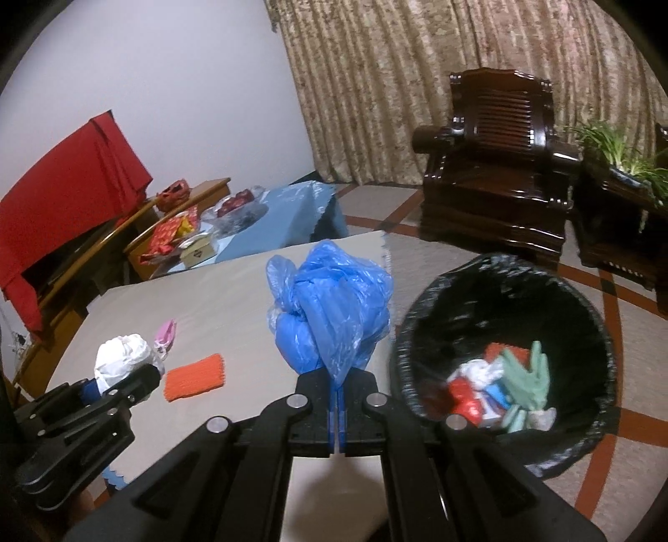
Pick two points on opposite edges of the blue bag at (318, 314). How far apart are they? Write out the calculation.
Physical size: about 6.9 cm
Endpoints: (292, 368), (349, 255)
Size in pixels = sqrt((349 - 292)^2 + (368 - 255)^2) = 127 px
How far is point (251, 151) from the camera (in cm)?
198.2
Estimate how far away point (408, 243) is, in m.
1.420
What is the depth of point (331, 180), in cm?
259.7
